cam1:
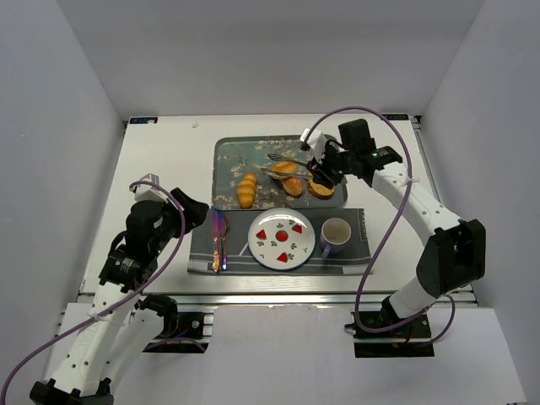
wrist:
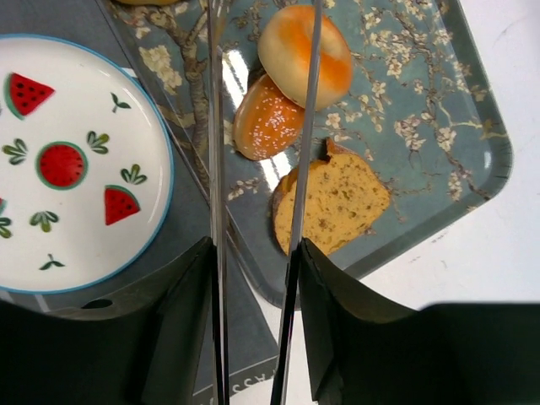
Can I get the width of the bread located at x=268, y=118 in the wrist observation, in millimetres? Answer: 60 mm
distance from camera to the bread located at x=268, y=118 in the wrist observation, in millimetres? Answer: 262 mm
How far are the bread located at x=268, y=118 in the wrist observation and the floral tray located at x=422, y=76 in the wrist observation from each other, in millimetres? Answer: 184 mm
